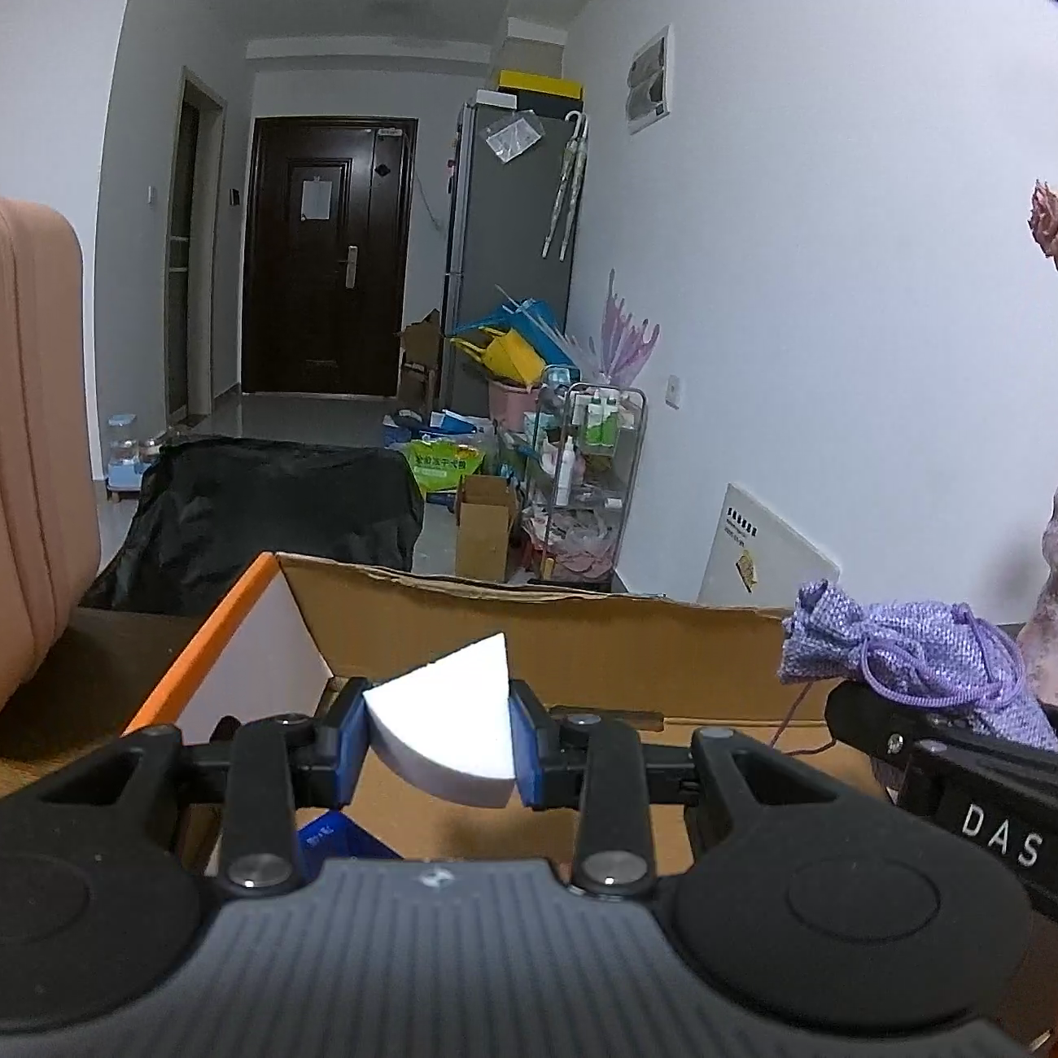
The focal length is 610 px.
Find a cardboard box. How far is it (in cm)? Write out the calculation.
Location: (485, 501)
Opposite edges: (458, 524), (510, 531)
Size in the image = sqrt((510 - 458)^2 + (531 - 524)^2) = 52 px
True size ≈ 16.3 cm
Distance = focal length * true size / size in the image = 610 * 16.3 / 52 = 191.2 cm
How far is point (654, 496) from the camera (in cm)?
166.3
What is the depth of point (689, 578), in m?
1.423
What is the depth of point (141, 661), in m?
0.284
